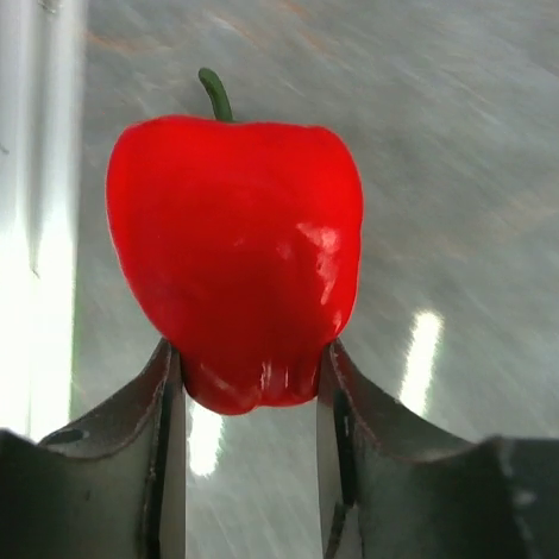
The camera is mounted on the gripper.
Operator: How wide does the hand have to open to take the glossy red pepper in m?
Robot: 0.06 meters
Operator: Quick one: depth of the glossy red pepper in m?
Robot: 0.12 meters
